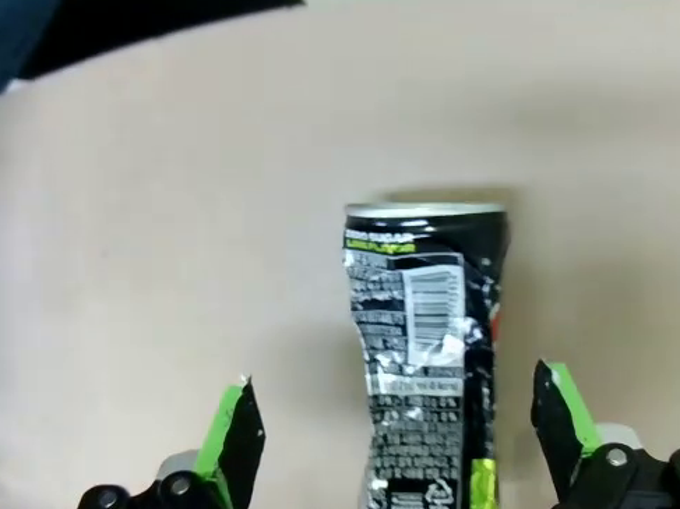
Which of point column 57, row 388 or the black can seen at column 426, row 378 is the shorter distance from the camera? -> I'd say the black can seen at column 426, row 378.
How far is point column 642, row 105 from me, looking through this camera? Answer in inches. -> 6.0 inches, roughly.
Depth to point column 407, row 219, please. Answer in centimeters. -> It's roughly 13.8 centimeters from the lens.
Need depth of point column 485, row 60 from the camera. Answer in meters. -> Depth: 0.168 meters.
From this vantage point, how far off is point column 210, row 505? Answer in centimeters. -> Somewhere near 8.9 centimeters.
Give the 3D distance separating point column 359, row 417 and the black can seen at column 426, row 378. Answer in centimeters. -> roughly 6.3 centimeters
